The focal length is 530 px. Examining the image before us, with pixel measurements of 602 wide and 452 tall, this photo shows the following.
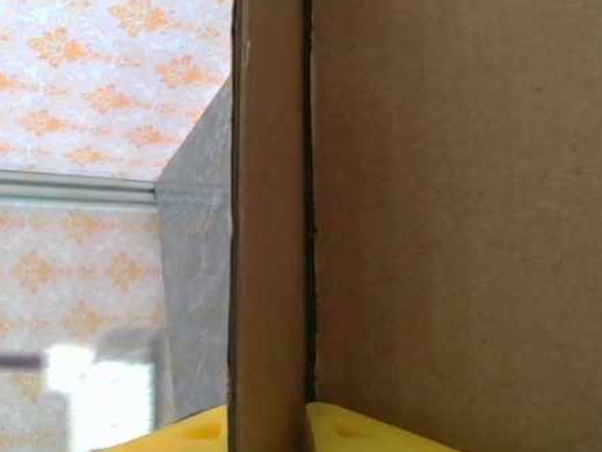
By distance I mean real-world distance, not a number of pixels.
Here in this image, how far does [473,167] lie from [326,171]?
0.03m

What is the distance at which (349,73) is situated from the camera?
4.36 inches

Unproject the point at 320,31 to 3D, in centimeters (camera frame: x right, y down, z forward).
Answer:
(0.4, -4.2, 11.4)

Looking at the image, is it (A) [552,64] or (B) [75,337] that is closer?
(A) [552,64]

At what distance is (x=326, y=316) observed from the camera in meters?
0.11

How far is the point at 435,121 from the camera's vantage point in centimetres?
10.1

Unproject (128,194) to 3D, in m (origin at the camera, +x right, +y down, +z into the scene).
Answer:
(-0.260, -0.047, 0.785)

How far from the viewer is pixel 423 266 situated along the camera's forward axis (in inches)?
3.90

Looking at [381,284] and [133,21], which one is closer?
[381,284]

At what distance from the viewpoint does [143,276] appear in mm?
777

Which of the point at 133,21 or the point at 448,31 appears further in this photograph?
the point at 133,21

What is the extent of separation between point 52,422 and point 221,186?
0.38m

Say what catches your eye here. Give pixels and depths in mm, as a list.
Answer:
- paper box (491, 178): 94 mm

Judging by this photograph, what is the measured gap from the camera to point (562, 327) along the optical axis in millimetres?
85

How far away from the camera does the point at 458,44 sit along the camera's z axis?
10.0 cm

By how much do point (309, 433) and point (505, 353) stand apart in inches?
1.38

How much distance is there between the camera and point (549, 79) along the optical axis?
0.298ft

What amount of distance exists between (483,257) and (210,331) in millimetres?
501
